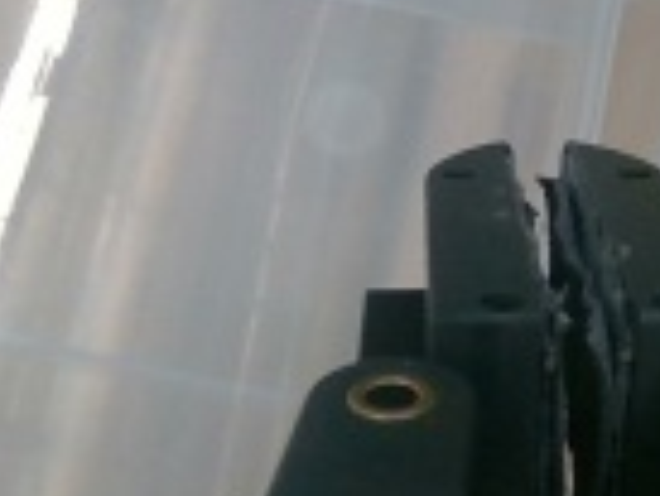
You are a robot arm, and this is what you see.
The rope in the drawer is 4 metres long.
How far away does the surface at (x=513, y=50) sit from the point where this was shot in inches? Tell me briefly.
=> Approximately 12.5 inches.
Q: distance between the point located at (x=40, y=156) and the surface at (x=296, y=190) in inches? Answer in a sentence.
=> I get 3.0 inches.
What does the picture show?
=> A dark gripper with worn inner edges is in front of a pale, translucent plastic surface, with a bright glare at the upper left.
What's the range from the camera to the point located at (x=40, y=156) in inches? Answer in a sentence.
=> That's 12.6 inches.
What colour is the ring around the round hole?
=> Brass or gold
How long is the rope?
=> 4 metres
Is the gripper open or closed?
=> It is nearly closed, with a narrow gap between the fingers.
